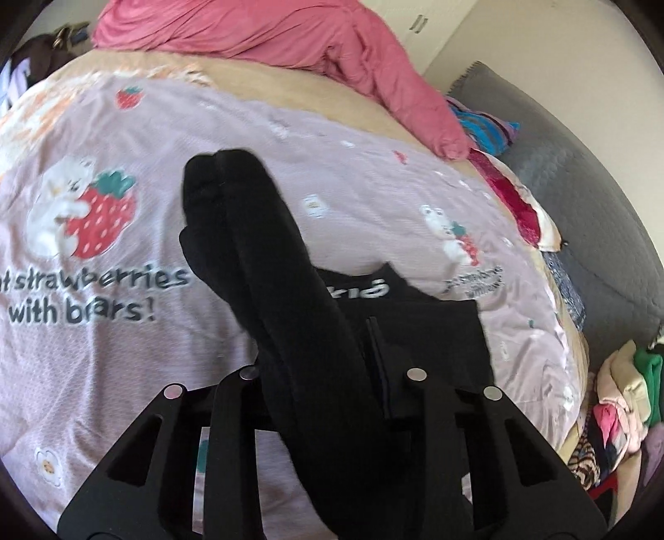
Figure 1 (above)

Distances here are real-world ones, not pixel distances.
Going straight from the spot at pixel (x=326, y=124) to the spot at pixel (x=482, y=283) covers 450 millimeters.
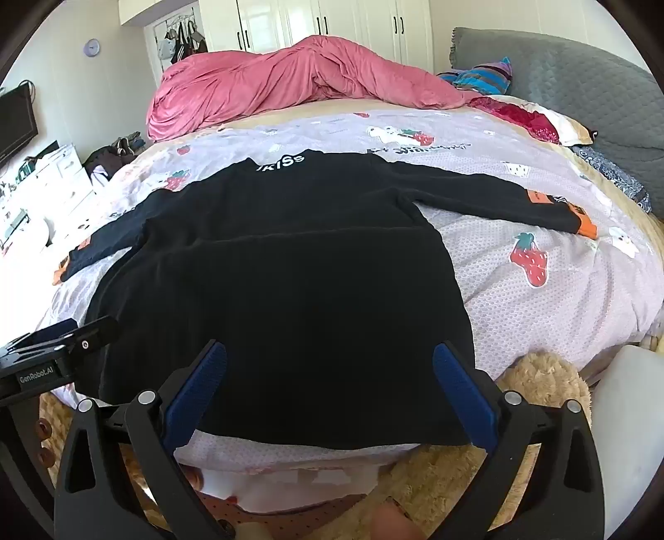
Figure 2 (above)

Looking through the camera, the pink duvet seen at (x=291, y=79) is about 976 millimeters away.
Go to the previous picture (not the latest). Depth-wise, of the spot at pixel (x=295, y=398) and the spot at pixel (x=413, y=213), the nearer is the spot at pixel (x=295, y=398).
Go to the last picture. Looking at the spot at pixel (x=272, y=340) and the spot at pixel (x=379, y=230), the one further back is the spot at pixel (x=379, y=230).
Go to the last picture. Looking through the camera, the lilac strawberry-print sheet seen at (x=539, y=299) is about 179 millimeters away.
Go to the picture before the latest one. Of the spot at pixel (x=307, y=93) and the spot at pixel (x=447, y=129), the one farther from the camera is the spot at pixel (x=447, y=129).
